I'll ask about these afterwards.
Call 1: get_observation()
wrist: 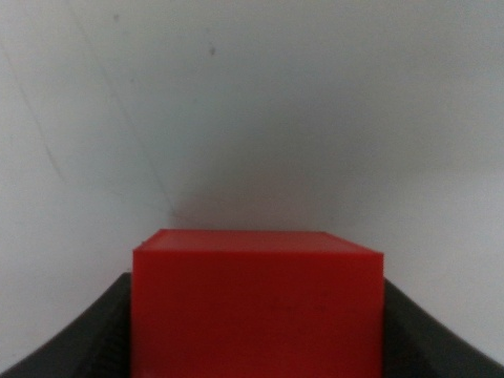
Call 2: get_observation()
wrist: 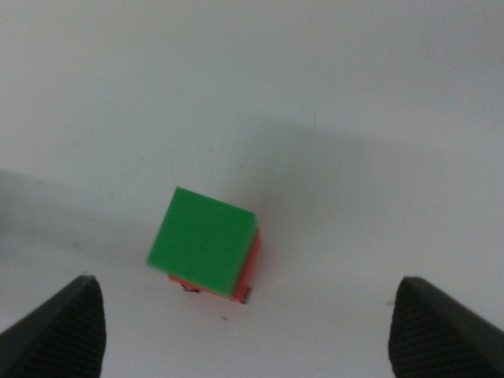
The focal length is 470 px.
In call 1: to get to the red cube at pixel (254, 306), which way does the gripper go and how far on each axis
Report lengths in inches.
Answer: right 0.0 inches, then up 0.5 inches, then back 0.5 inches
